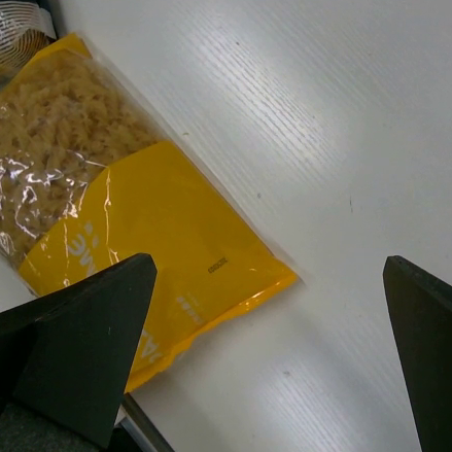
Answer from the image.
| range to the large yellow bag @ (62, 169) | 293 millimetres |
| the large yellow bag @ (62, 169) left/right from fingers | left: 157 millimetres |
